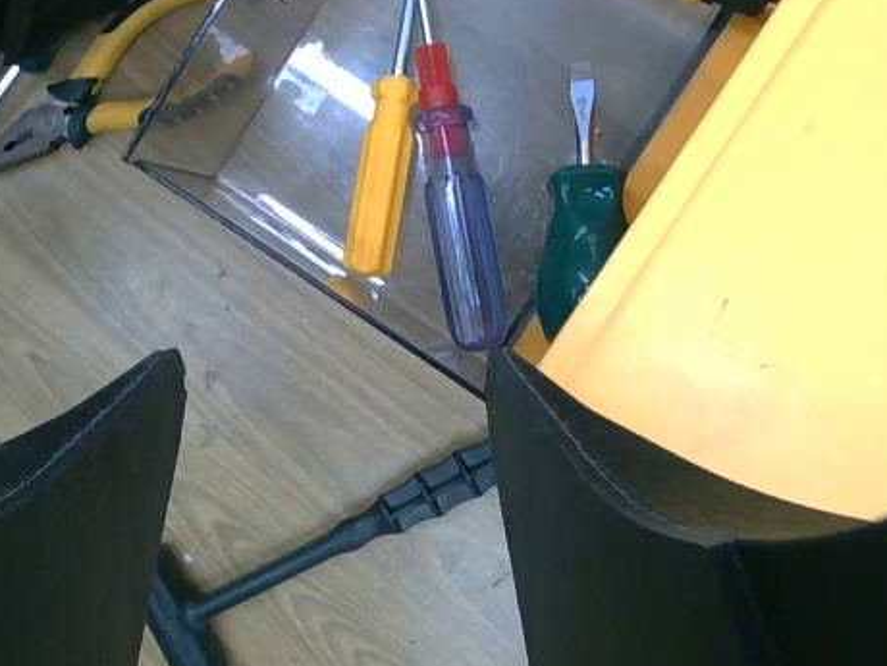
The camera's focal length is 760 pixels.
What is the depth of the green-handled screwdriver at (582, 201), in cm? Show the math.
Real size ~ 2.1 cm
Edges: (552, 198), (621, 205)
Size in pixels = sqrt((621 - 552)**2 + (205 - 198)**2) = 69 px
Distance = focal length * real size / size in pixels = 760 * 2.1 / 69 = 23.1 cm
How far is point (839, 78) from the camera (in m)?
0.187
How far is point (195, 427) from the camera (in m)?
0.369
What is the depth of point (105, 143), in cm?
37.1
